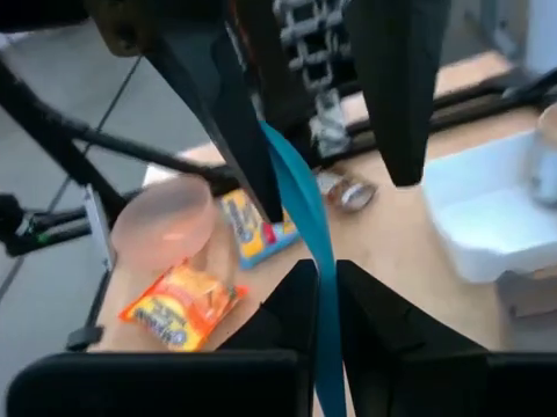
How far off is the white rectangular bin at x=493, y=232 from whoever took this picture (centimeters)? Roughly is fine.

Around 45 cm.

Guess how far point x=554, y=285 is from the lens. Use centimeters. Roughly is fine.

Around 36 cm.

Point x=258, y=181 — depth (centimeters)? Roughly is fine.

Around 11 cm.

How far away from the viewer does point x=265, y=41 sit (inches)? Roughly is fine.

Around 18 in.

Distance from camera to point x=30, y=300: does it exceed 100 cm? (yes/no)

Yes.

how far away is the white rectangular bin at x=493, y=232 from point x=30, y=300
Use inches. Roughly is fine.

Around 93 in.

